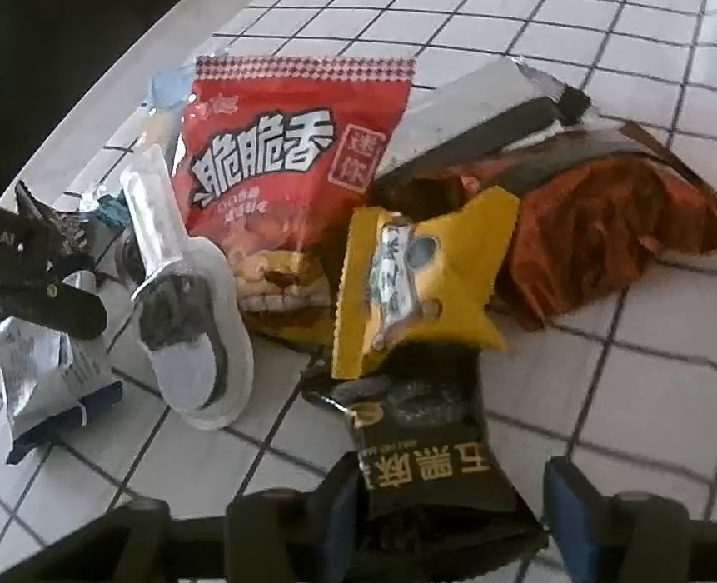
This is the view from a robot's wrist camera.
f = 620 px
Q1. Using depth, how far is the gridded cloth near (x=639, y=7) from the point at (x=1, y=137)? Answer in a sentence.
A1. Measured in 3D, the distance from the gridded cloth near (x=639, y=7) to the point at (x=1, y=137) is 67.4 centimeters.

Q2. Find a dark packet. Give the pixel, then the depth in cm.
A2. (x=431, y=490), 13.2 centimeters

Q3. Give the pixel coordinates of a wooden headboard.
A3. I don't see a wooden headboard.

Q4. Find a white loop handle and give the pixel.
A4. I don't see a white loop handle.

